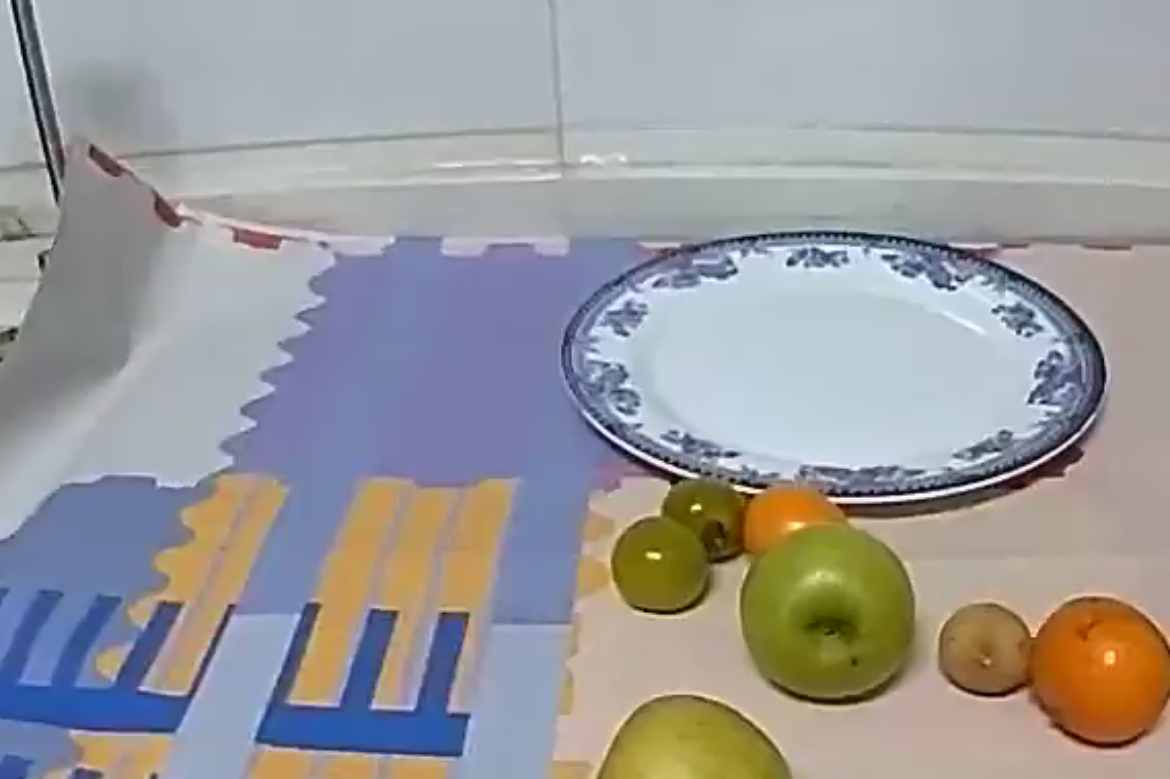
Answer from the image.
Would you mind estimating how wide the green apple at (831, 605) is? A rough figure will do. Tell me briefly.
It measures about 5 centimeters.
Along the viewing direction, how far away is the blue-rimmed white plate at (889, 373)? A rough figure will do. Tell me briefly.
I'd estimate 51 centimeters.
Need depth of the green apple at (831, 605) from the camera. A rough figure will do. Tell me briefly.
34 centimeters or so.
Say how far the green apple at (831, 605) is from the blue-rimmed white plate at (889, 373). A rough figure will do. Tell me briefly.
roughly 19 centimeters
